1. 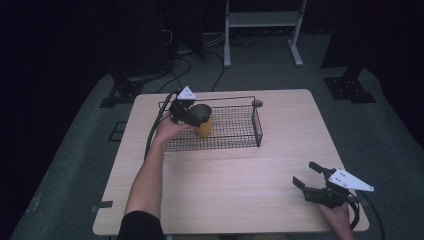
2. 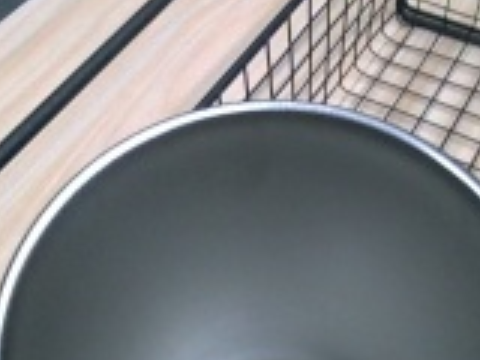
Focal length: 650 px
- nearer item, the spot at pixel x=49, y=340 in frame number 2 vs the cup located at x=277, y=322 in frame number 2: spot at pixel x=49, y=340 in frame number 2
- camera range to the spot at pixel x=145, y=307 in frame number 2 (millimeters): 125
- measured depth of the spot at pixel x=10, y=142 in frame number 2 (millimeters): 121
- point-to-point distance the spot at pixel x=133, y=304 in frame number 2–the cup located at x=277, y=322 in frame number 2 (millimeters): 31
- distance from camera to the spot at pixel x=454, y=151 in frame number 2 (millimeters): 258
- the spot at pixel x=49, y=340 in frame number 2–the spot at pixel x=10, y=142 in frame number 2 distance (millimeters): 38
